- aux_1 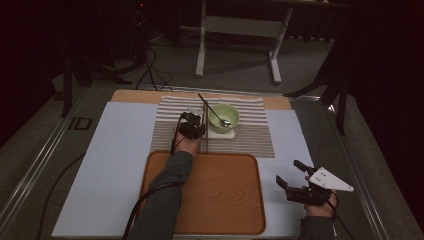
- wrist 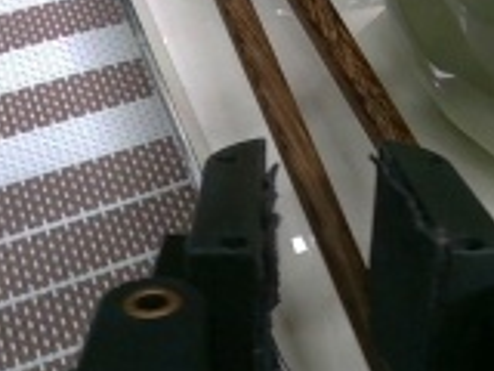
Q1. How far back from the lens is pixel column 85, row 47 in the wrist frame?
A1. 0.153 m

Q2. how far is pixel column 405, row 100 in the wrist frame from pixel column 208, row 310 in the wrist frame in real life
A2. 0.090 m

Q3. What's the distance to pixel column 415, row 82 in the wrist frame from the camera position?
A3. 0.149 m

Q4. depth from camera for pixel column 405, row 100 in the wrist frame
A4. 0.147 m

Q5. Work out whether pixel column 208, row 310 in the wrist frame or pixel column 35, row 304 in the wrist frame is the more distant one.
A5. pixel column 35, row 304 in the wrist frame

